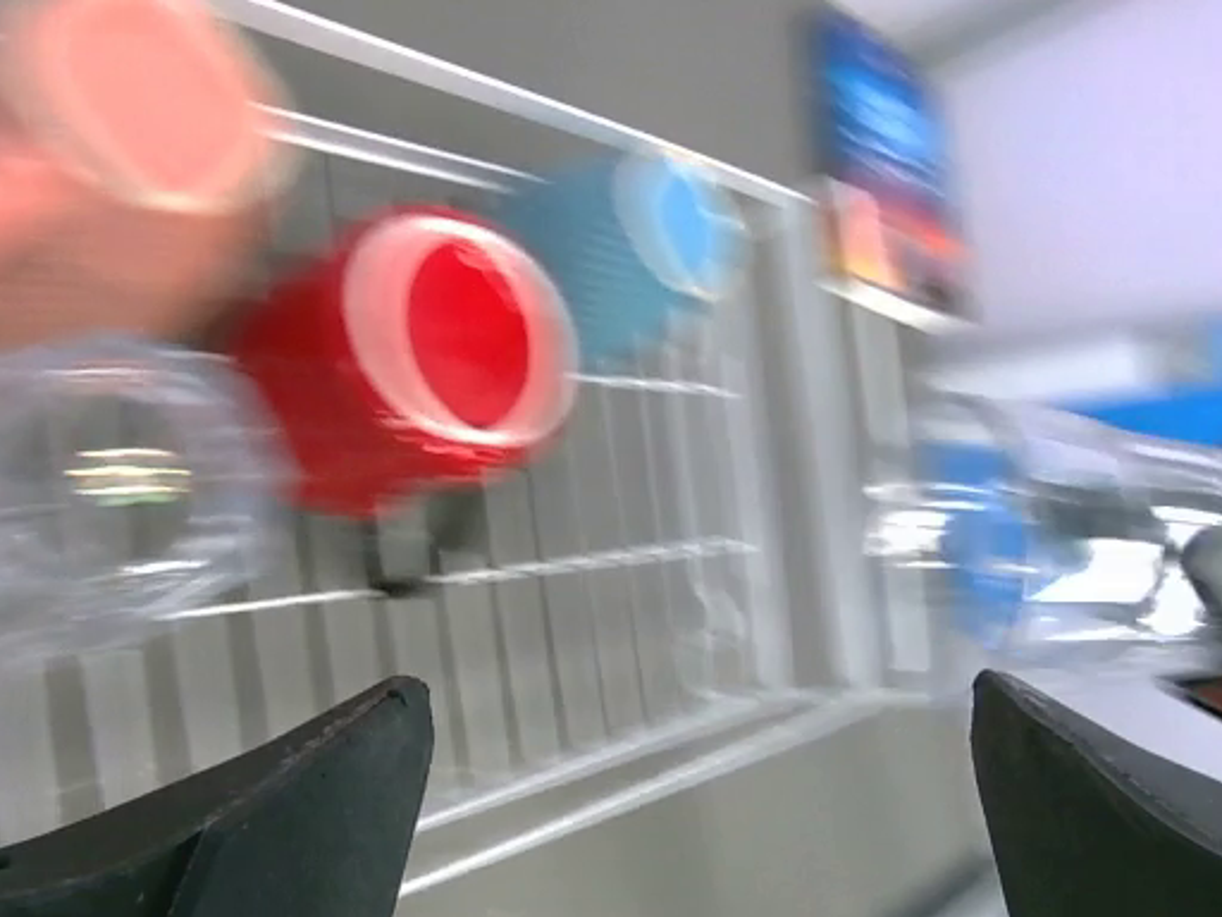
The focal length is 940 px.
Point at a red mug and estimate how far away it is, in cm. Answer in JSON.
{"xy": [409, 359], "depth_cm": 26.8}
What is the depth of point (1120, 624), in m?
0.239
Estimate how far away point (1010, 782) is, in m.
0.128
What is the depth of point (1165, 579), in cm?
23.9
